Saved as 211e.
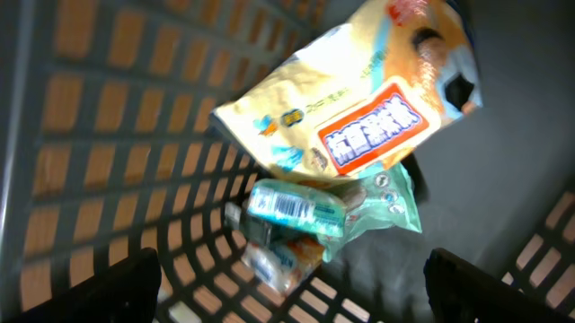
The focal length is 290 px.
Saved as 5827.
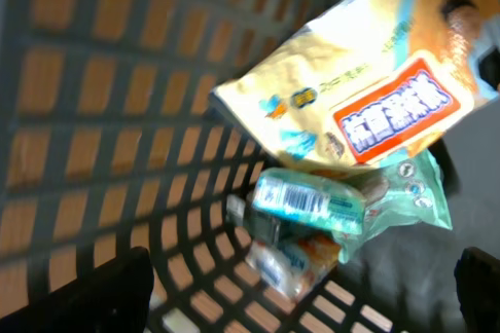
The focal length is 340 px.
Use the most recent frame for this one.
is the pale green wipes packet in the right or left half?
right
